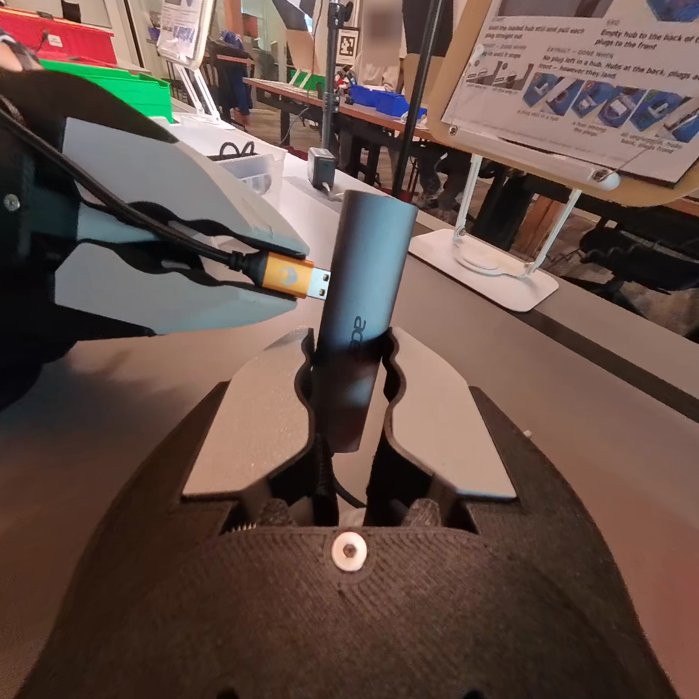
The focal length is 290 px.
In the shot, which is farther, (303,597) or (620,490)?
(620,490)

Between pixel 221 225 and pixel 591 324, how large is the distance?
478 mm

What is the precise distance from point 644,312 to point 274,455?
285.1 centimetres

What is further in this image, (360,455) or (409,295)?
(409,295)

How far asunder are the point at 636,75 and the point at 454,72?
0.21 meters

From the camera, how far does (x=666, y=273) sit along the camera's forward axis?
131.3cm

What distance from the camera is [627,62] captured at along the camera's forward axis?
0.28 m

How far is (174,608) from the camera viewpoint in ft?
0.14

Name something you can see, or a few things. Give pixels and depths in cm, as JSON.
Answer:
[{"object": "orange-shelled USB plug", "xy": [289, 276], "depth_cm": 11.1}, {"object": "grey stick-shaped hub", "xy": [363, 287], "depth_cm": 11.4}]

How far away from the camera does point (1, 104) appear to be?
0.327ft

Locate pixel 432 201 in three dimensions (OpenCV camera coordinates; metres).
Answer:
(0.710, -1.266, 2.503)

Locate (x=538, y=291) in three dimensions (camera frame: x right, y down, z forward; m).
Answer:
(0.284, -0.088, 0.439)

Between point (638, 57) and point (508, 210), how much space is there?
6.037ft

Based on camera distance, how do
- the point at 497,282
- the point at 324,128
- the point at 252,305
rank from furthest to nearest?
1. the point at 324,128
2. the point at 497,282
3. the point at 252,305

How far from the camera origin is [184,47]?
831 millimetres

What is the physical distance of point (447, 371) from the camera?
10.0 cm

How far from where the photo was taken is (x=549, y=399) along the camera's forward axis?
11.30 inches

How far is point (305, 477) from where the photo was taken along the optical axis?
0.241 ft
